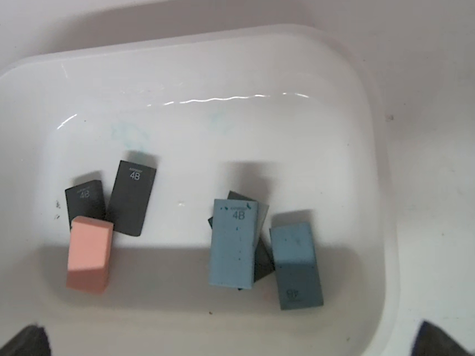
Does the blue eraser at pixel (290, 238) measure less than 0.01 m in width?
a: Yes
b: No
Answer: b
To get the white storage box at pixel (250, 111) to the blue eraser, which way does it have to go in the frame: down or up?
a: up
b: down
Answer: b
